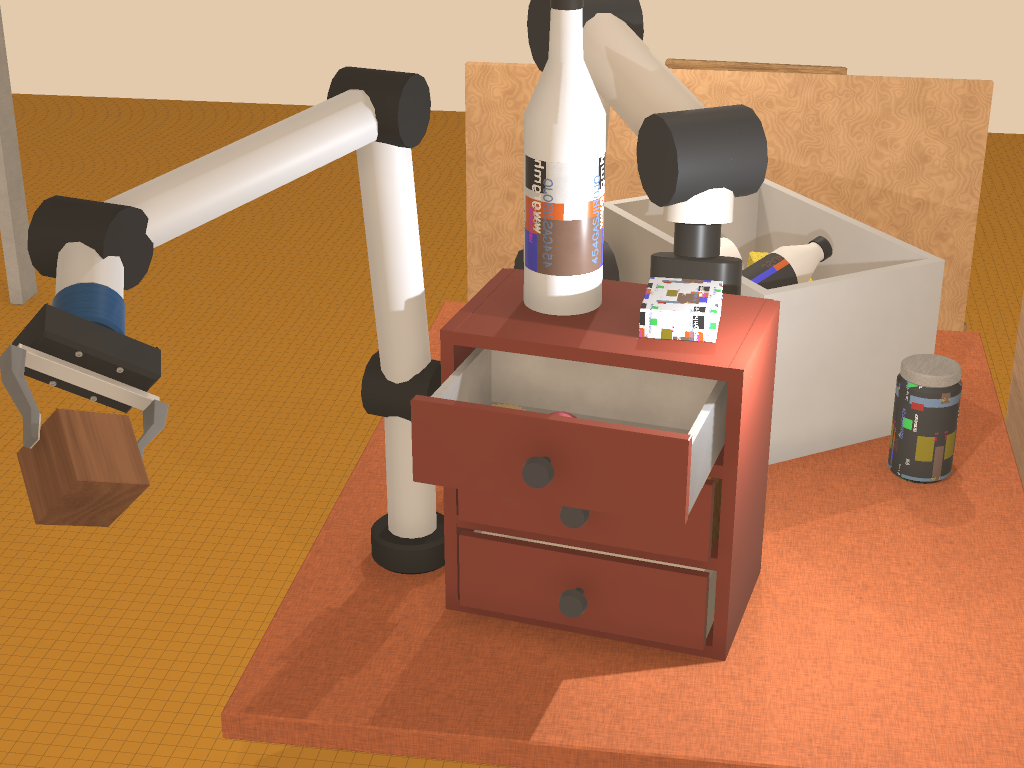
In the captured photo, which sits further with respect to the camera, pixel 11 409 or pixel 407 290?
pixel 11 409

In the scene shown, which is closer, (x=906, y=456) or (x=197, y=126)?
(x=906, y=456)

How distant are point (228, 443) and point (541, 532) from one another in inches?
94.61

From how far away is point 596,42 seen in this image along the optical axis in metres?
1.83

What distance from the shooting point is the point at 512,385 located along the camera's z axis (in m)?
1.56

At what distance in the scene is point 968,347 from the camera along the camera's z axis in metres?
2.23

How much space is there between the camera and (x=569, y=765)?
142.0 centimetres

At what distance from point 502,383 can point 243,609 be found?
1.74m

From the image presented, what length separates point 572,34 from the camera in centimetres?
144.0

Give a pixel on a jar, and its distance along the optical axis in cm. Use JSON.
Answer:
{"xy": [925, 418], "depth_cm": 182.3}

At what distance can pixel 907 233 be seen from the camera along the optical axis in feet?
8.18

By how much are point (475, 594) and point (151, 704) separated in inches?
57.76

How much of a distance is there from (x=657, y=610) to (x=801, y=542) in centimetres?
28.4

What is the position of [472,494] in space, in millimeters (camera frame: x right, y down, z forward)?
(-38, 106, 1539)

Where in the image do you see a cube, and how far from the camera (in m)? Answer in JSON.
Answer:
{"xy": [83, 469], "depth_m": 1.103}

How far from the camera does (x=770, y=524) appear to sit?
5.825 ft

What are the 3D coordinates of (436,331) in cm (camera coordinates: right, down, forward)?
(-10.8, -7.5, 228.9)

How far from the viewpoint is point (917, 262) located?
1907mm

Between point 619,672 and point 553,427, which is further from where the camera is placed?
point 619,672
